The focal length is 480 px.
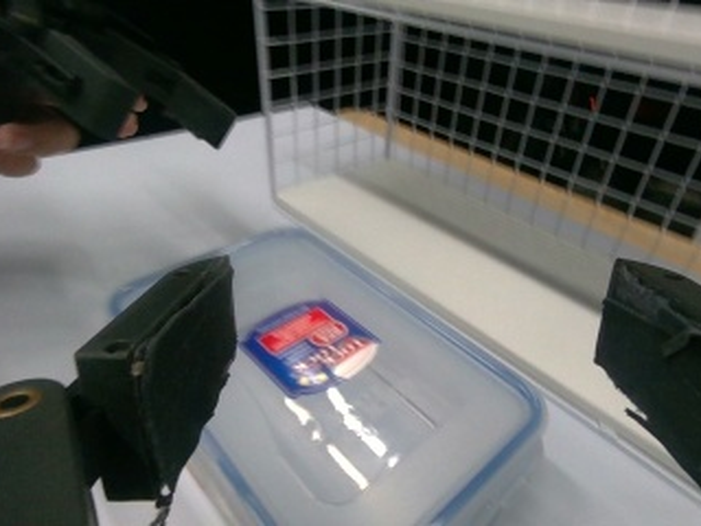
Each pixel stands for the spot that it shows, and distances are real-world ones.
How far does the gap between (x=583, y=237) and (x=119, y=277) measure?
388 millimetres

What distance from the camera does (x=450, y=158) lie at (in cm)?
56.2

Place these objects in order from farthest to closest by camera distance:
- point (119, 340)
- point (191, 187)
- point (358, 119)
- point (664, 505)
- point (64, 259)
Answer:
1. point (358, 119)
2. point (191, 187)
3. point (64, 259)
4. point (664, 505)
5. point (119, 340)

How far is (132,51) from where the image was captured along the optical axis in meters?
0.253

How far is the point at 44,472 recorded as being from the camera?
0.169 ft

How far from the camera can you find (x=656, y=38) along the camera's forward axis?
0.562 ft

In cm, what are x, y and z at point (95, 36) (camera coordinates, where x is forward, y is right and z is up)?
(24.5, -12.9, 11.5)

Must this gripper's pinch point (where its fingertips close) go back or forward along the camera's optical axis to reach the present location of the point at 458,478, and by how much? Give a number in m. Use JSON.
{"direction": "forward", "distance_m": 0.056}

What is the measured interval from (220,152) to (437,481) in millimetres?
488

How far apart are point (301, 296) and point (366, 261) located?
0.141 meters

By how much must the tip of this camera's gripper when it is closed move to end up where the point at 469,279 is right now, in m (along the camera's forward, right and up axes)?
(0.243, 0.077, -0.006)

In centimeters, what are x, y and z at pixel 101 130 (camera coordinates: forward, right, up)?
(18.7, -9.6, 5.1)

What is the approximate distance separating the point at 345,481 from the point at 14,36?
0.200m

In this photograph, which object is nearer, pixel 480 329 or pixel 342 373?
pixel 342 373

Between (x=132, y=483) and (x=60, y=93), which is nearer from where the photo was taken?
(x=132, y=483)

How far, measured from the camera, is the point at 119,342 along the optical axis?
67 mm

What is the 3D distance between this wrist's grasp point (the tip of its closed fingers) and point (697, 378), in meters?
0.059

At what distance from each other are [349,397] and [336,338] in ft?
0.110

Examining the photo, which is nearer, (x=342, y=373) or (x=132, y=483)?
(x=132, y=483)

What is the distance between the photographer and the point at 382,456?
173mm

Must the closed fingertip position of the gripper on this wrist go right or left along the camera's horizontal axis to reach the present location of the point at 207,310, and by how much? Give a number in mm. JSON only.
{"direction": "left", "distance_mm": 38}

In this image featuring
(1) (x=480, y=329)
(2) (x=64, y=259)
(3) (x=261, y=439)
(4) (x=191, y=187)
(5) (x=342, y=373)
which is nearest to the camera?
(3) (x=261, y=439)

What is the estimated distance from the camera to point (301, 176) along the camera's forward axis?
518 mm

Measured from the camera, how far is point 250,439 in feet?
0.584

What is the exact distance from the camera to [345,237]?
397 mm

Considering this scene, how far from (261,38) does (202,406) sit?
362 mm

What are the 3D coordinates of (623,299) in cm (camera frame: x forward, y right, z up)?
(8.8, 5.1, -0.7)
